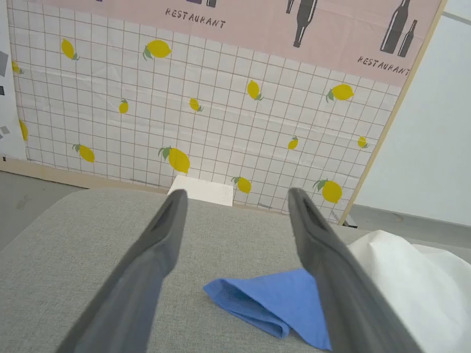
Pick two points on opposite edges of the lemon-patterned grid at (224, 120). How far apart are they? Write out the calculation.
Physical span ≈ 124.8 cm
Edges: (15, 79), (372, 150)
Span in the image = sqrt((372 - 15)^2 + (150 - 79)^2) = 364 px
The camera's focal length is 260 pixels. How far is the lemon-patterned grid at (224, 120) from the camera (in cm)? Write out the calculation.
Depth = focal length * physical span / span in the image = 260 * 124.8 / 364 = 89.1 cm
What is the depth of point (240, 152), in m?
0.93
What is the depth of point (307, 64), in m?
0.80
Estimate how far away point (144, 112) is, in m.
0.87
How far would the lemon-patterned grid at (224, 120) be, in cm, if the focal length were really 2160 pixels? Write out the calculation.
Depth = focal length * physical span / span in the image = 2160 * 124.8 / 364 = 740.6 cm
